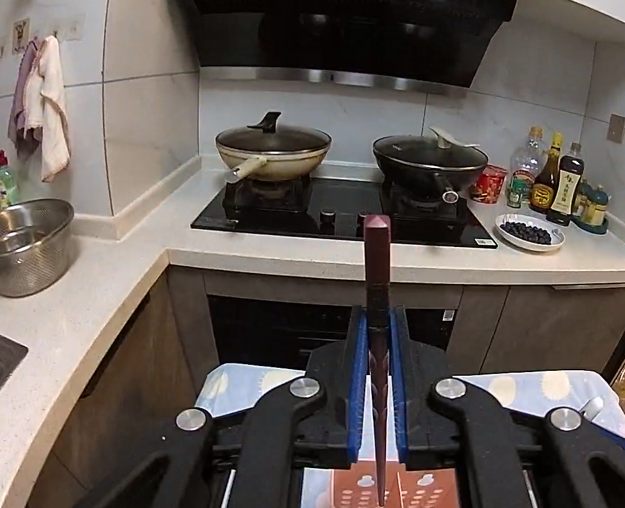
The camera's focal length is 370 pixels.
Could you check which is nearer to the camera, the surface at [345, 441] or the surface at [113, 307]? the surface at [345, 441]
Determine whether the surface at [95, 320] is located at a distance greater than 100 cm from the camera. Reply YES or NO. NO
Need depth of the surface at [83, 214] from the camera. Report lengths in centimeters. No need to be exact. 77 cm
